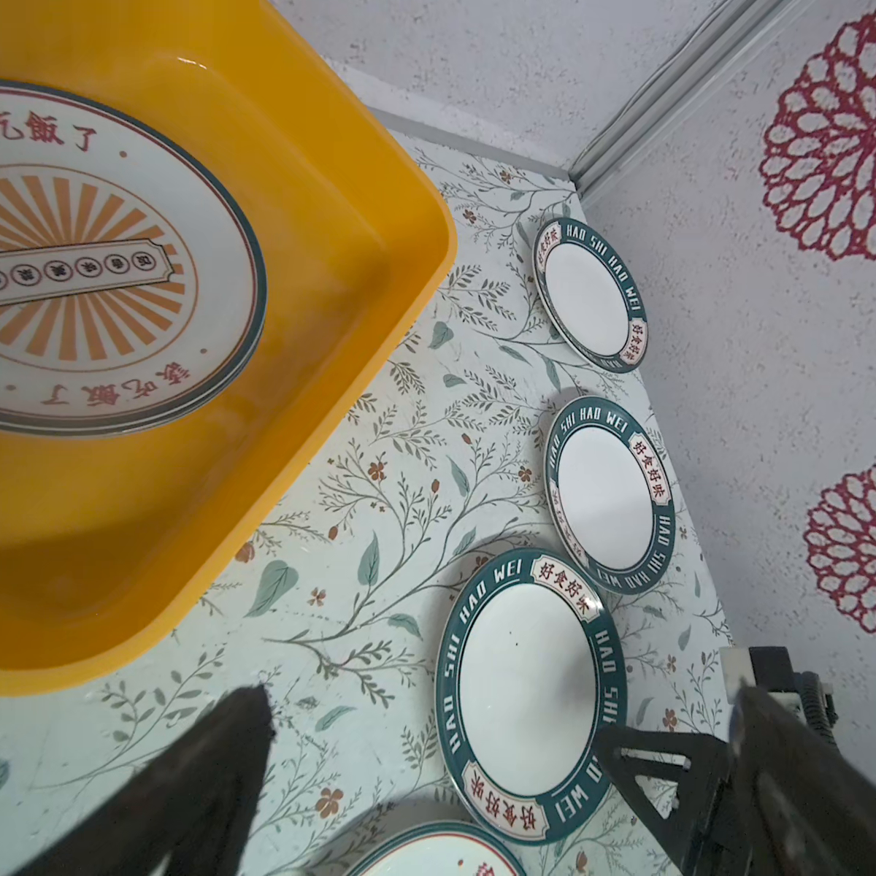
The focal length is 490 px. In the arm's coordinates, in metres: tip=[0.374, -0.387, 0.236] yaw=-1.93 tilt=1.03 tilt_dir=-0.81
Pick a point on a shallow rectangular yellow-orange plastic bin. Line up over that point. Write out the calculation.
Shallow rectangular yellow-orange plastic bin: pixel (31, 555)
Going straight down, the gripper lands at: (241, 689)
Gap right in the image ≈ -0.101 m
Gap up in the image ≈ 0.056 m
Image right, in the arm's axes = (cos(yaw), sin(yaw)) = (cos(-1.93), sin(-1.93)) = (-0.352, -0.936)
Image up, in the arm's axes = (-sin(yaw), cos(yaw)) = (0.936, -0.352)
Move = gap right * image right + gap up * image up = -0.101 * (-0.352, -0.936) + 0.056 * (0.936, -0.352) = (0.088, 0.075) m
New position = tip + move = (0.374, -0.387) + (0.088, 0.075) = (0.462, -0.312) m
Length of the move = sqrt(0.088^2 + 0.075^2) = 0.116 m
Lined up to begin with (within 0.02 m)? 0.116 >= 0.02, so no
